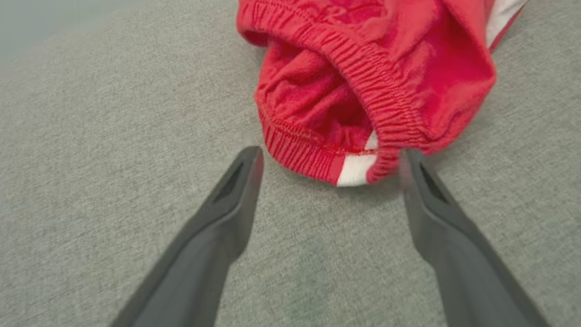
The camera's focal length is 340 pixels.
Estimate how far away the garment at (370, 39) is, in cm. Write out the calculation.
True size ≈ 14.0 cm
Edges: (262, 66), (525, 2)
Apparent size = √((525 − 262)² + (66 − 2)²) = 271 px
Depth = focal length × true size / apparent size = 340 × 14.0 / 271 = 17.6 cm
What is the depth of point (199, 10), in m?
0.281
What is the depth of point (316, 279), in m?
0.130
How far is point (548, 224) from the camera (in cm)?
12.9
